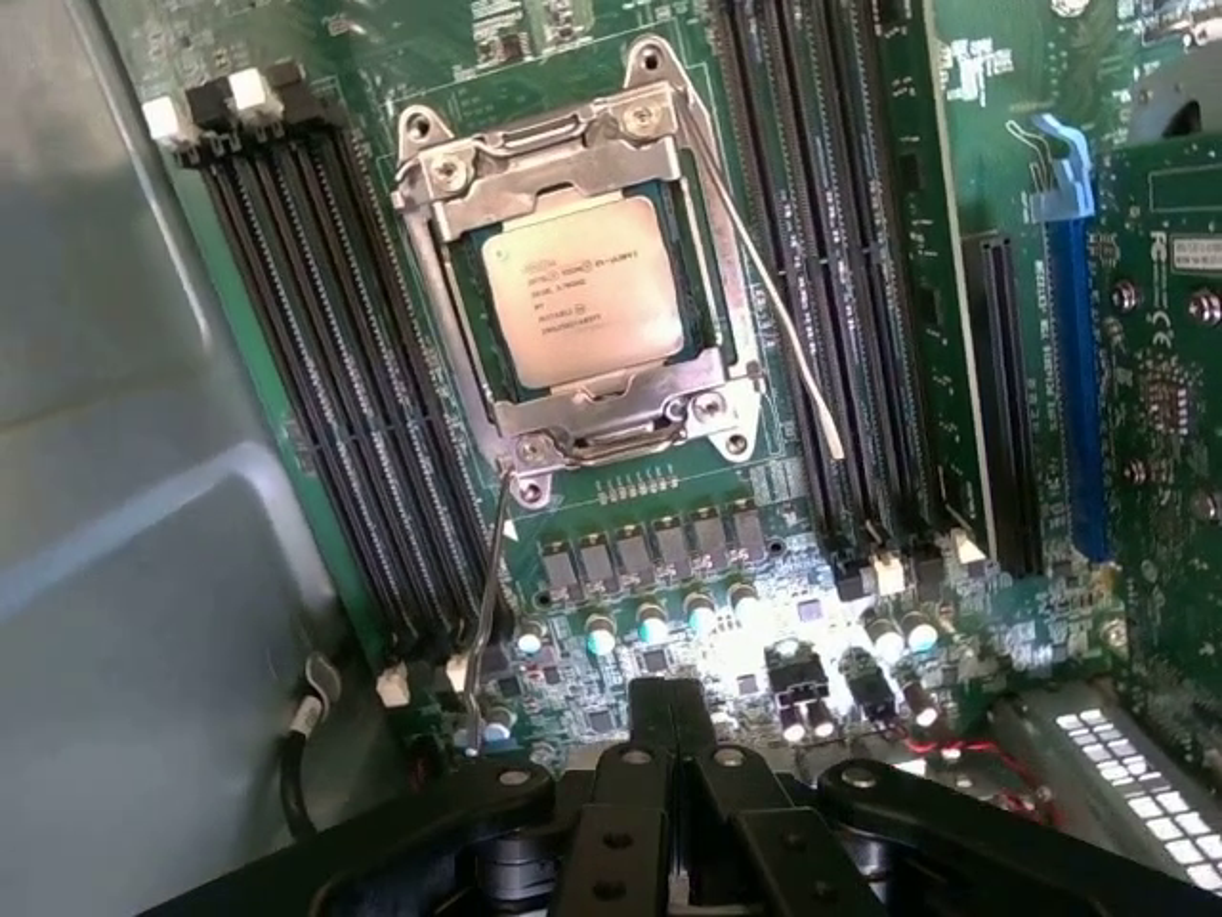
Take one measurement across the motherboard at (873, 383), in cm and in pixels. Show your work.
Actual span ≈ 21.6 cm
Opposite edges: (254, 383), (1209, 383)
Apparent span = 1209 − 254 = 955 px
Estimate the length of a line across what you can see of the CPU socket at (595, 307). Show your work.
Actual span ≈ 8.4 cm
Opposite edges: (540, 118), (639, 455)
Apparent span = √((639 − 540)² + (455 − 118)²) = 351 px
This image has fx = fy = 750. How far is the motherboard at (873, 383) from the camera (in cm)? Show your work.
Distance = focal length × actual span / apparent span = 750 × 21.6 / 955 = 17.0 cm
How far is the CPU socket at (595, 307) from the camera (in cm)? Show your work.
Distance = focal length × actual span / apparent span = 750 × 8.4 / 351 = 17.9 cm
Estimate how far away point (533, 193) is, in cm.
17.4
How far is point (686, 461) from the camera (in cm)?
20.0
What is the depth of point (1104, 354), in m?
0.17
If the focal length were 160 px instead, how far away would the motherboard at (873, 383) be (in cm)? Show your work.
Distance = focal length × actual span / apparent span = 160 × 21.6 / 955 = 3.6 cm
